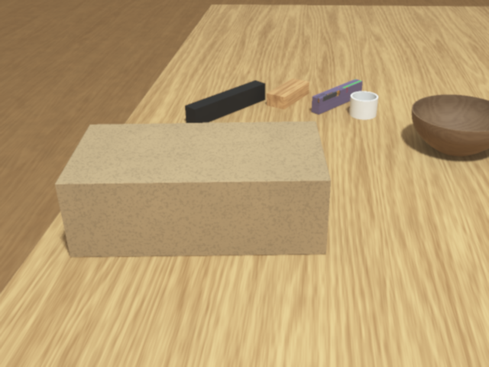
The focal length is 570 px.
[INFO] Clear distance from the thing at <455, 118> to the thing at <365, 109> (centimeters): 5.7
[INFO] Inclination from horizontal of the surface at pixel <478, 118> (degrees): 57
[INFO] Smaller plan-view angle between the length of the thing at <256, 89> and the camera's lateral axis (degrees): 45
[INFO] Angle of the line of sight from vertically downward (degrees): 60
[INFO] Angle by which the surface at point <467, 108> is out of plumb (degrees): 21
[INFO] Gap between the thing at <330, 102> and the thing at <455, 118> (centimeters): 10.6
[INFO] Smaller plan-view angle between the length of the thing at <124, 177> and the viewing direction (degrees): 89
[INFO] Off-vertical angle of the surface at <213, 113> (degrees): 0
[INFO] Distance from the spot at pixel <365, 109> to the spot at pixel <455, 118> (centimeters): 9.6
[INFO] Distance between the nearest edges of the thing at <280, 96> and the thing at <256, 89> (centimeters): 1.1
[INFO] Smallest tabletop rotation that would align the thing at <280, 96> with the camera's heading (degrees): 35
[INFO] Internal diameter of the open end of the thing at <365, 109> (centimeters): 2.7
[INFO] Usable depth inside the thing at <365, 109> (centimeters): 2.0
